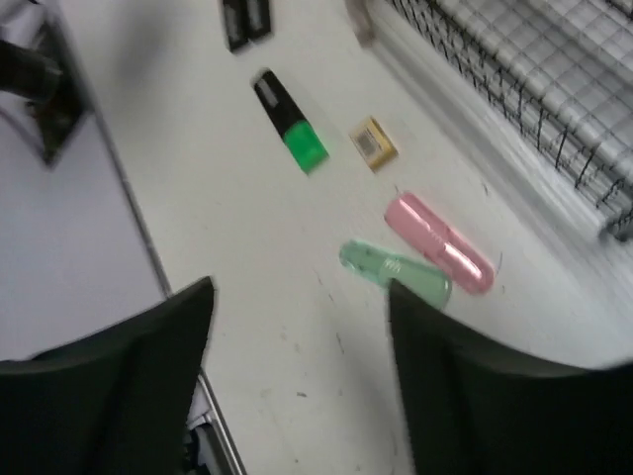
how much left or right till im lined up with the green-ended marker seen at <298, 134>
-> left: 0.4 in
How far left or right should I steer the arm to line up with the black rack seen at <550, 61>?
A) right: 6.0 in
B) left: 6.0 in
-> A)
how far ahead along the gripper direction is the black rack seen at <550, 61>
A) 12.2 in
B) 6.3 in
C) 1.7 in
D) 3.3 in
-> B)
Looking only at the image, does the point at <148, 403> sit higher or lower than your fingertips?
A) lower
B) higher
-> A)
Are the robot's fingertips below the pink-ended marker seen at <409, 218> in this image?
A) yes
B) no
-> A)
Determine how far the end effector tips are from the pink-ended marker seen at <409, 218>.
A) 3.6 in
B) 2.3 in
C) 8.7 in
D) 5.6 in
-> D)
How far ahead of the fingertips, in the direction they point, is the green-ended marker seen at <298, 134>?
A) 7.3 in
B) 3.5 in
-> A)
